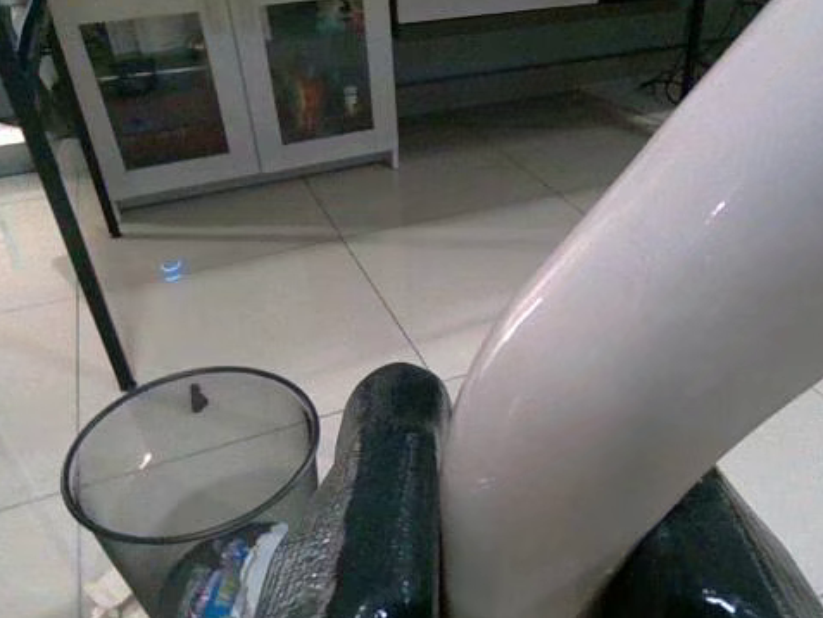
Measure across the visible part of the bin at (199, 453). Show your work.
Real size ≈ 24.5 cm
Edges: (135, 594), (238, 368)
Size in the image = sqrt((238 - 135)^2 + (594 - 368)^2) = 248 px
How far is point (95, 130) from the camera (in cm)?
133.8
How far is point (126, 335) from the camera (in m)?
1.160
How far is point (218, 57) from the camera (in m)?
1.362
